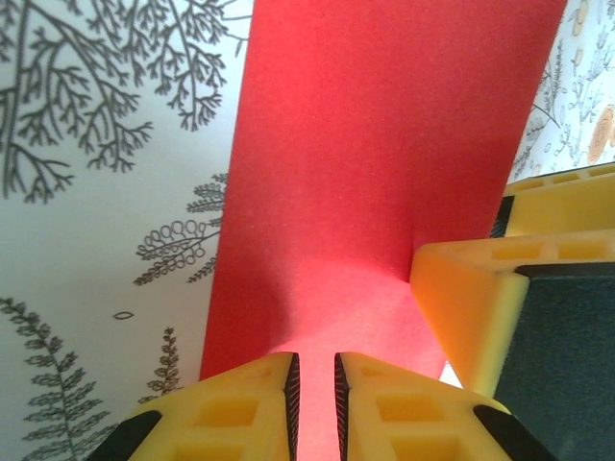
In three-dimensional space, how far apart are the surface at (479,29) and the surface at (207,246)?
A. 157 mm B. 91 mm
B. 91 mm

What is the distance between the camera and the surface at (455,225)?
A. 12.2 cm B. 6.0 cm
A. 12.2 cm

